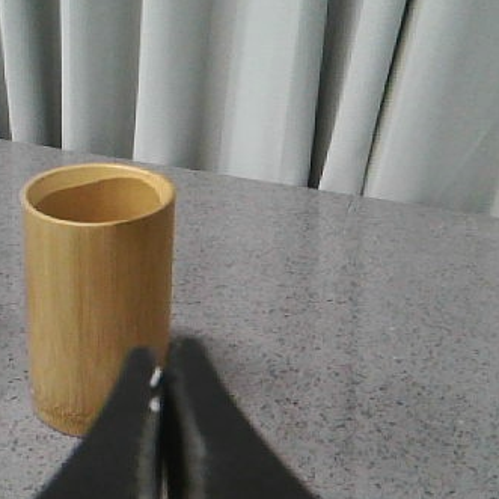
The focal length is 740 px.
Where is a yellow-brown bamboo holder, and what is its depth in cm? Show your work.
Position in the image: (115, 244)
Edge pixels: (27, 299), (169, 299)
Apparent size = 169 - 27 = 142 px
Physical size ≈ 7.3 cm
Distance = focal length × physical size / apparent size = 740 × 7.3 / 142 = 38.0 cm
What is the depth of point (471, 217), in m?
0.681
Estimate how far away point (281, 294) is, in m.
0.548
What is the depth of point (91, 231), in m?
0.349
